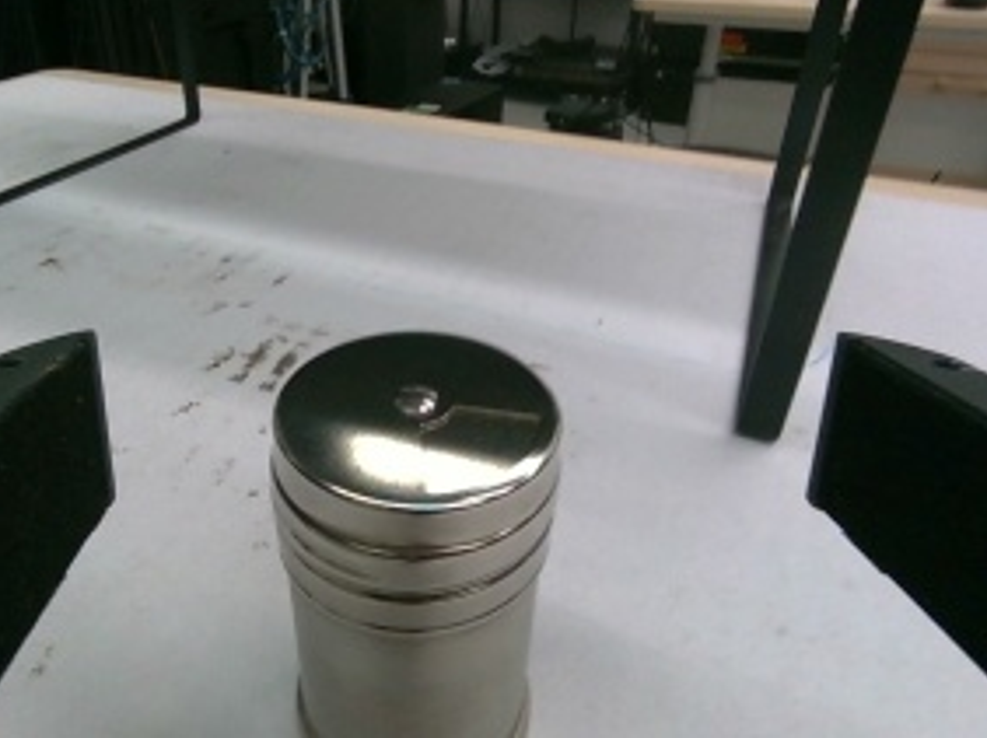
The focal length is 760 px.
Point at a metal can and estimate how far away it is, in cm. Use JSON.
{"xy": [418, 417], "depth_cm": 10.5}
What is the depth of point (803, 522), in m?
0.191
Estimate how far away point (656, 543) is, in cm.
18.7
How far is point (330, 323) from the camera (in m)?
0.280
